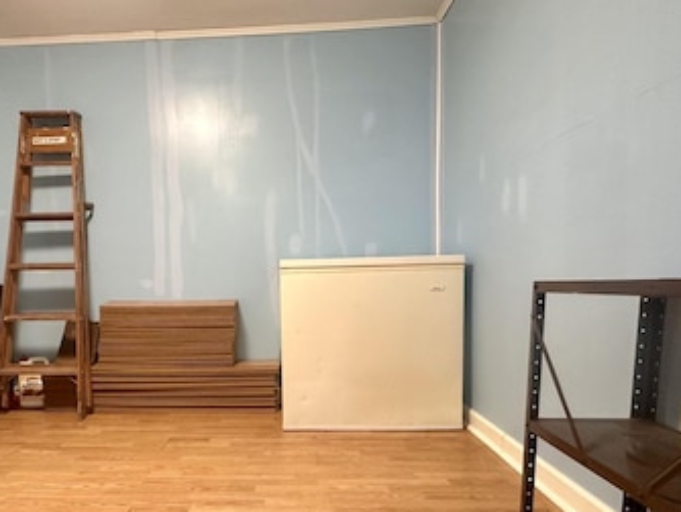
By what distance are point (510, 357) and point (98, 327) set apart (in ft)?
7.38

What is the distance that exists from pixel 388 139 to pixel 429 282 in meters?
1.09

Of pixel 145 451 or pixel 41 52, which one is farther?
pixel 41 52

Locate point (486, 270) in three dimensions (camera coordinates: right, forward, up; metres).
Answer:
(0.63, 2.48, -0.09)

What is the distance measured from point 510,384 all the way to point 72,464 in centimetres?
182

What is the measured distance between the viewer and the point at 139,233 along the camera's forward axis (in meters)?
3.04

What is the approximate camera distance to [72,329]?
2.91m

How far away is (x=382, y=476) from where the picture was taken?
188 cm

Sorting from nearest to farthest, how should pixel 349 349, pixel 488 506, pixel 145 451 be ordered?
1. pixel 488 506
2. pixel 145 451
3. pixel 349 349

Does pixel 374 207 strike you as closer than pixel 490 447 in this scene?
No

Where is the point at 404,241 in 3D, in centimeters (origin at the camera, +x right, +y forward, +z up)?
(35, 323, 6)

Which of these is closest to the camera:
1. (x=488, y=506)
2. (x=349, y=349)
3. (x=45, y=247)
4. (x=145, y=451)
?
(x=488, y=506)

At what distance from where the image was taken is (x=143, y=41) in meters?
3.08

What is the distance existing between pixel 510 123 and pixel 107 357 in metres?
2.33

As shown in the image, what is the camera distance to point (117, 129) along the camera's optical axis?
3057 millimetres

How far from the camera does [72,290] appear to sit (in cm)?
298

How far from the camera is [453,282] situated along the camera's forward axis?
99.8 inches

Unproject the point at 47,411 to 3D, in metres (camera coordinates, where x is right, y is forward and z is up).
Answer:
(-1.72, 2.66, -0.91)

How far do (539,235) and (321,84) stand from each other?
5.74 feet

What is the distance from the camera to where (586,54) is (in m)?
1.72

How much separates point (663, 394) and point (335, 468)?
1107mm

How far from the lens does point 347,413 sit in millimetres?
2448

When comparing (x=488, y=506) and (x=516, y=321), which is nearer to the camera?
(x=488, y=506)
